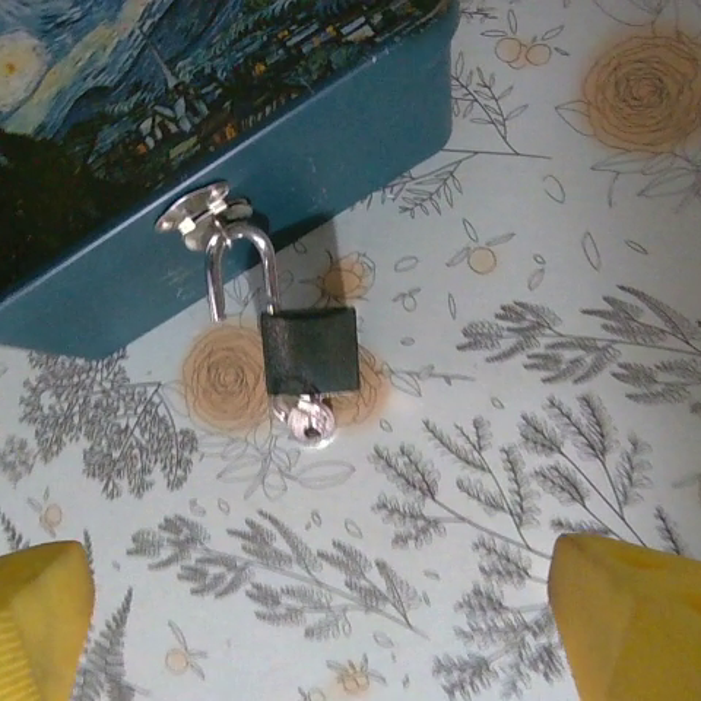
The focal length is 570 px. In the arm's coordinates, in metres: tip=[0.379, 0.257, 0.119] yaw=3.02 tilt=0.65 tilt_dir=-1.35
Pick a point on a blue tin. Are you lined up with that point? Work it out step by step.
Blue tin: at (63, 132)
Going straight down, the gripper lands at: (393, 504)
Offset right in the image ≈ -0.075 m
Offset up in the image ≈ 0.104 m
Image right, in the arm's axes = (cos(yaw), sin(yaw)) = (cos(3.02), sin(3.02)) = (-0.993, 0.121)
Image up, in the arm's axes = (-sin(yaw), cos(yaw)) = (-0.121, -0.993)
Move = offset right × image right + offset up × image up = -0.075 × (-0.993, 0.121) + 0.104 × (-0.121, -0.993) = (0.062, -0.112) m
Target = tip + move = (0.379, 0.257) + (0.062, -0.112) = (0.441, 0.145) m
Distance to move = √(0.062² + (-0.112)²) = 0.128 m
Lined up (within 0.02 m)? 0.128 ≥ 0.02, so no
